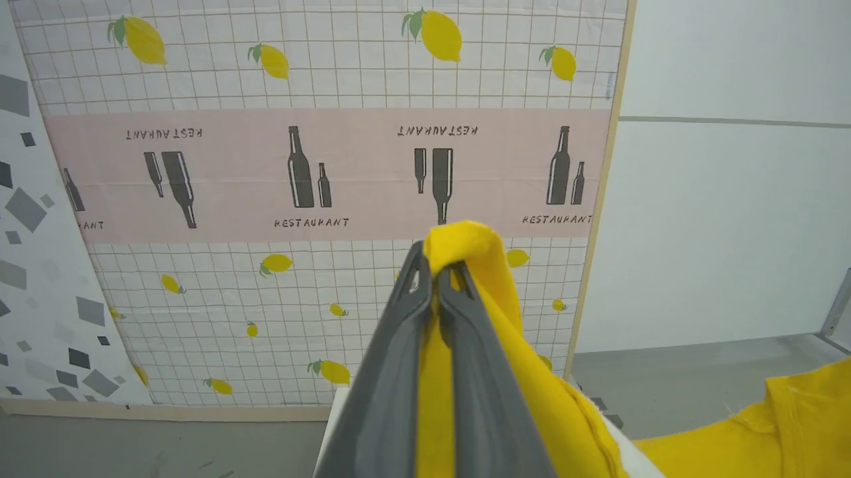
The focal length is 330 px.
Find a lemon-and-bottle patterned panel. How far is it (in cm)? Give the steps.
Position in the image: (319, 166)
Opposite edges: (80, 203), (593, 203)
Size in pixels = 593 - 80 = 513 px
Physical size ≈ 119.6 cm
Depth = focal length · physical size / size in pixels = 330 · 119.6 / 513 = 76.9 cm
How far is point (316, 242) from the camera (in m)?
0.775
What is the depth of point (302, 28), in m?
0.619
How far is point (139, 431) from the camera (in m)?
0.940
